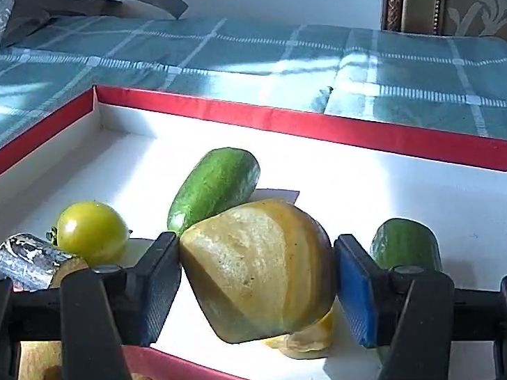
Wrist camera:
If something moved straight from the lens to each object at the same pace, which trip, to the round yellow-green tomato at (x=92, y=232) or the pale yellow peeled fruit wedge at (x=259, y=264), would be quicker?
Answer:
The pale yellow peeled fruit wedge.
Scanning the photo from right to left, which object comes up first: the round yellow-green tomato at (x=92, y=232) or the pale yellow peeled fruit wedge?
Answer:
The pale yellow peeled fruit wedge.
Turn the picture a quarter turn clockwise: would the pale yellow peeled fruit wedge be above or below the round yellow-green tomato at (x=92, y=232)?
Answer:
Below.
To focus on the pale yellow peeled fruit wedge instead of the round yellow-green tomato at (x=92, y=232), should a photographer set the lens farther or nearer?
Answer:
Nearer.
